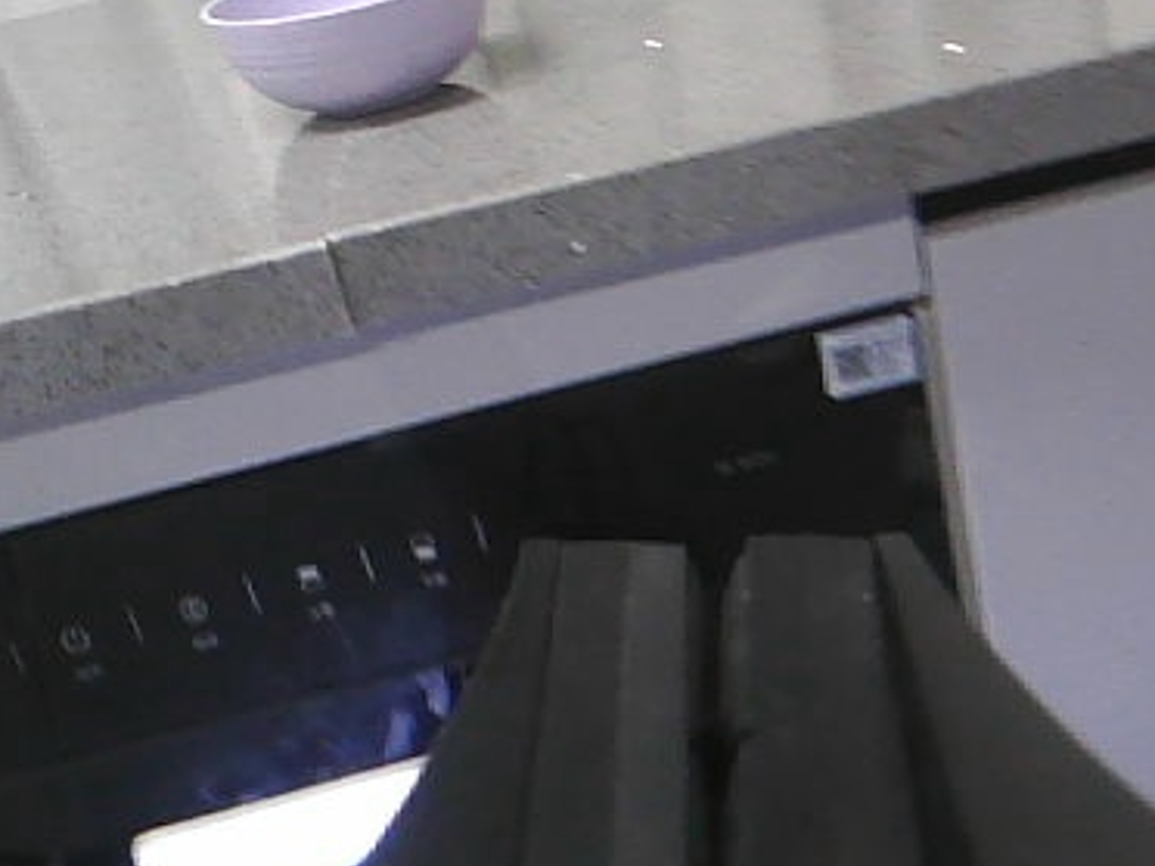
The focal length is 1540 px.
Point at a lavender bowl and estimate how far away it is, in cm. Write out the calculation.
Position in the image: (352, 35)
Edge pixels: (233, 65), (483, 3)
Size in pixels = √((483 - 233)² + (65 - 3)²) = 258 px
Real size ≈ 11.4 cm
Distance = focal length · real size / size in pixels = 1540 · 11.4 / 258 = 68.0 cm
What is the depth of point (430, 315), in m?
0.59
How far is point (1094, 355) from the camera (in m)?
0.65
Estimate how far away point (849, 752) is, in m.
0.09
